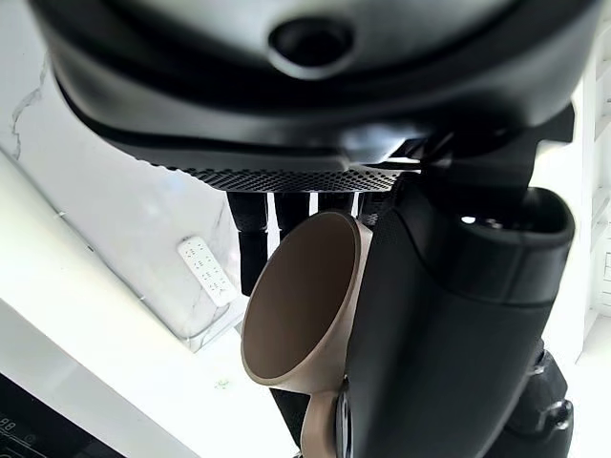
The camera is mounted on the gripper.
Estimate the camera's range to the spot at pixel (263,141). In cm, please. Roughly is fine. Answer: Looks like 6 cm.
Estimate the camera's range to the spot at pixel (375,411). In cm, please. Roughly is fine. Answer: Looks like 7 cm.
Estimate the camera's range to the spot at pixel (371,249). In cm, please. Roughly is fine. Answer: Looks like 8 cm.
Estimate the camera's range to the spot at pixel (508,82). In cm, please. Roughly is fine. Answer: Looks like 5 cm.
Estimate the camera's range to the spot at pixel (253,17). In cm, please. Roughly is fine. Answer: Looks like 4 cm.
